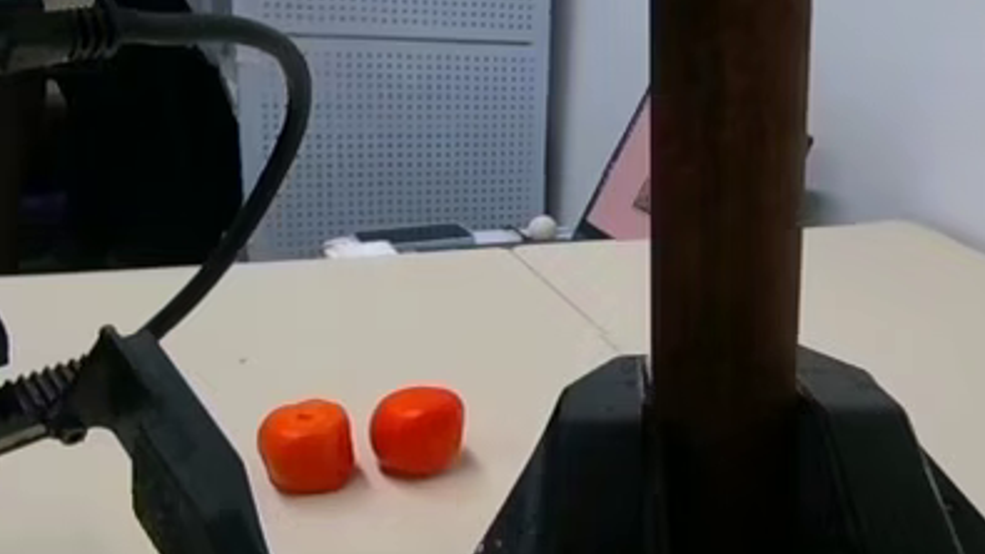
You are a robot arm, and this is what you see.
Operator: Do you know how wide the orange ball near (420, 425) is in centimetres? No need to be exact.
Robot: 4 cm.
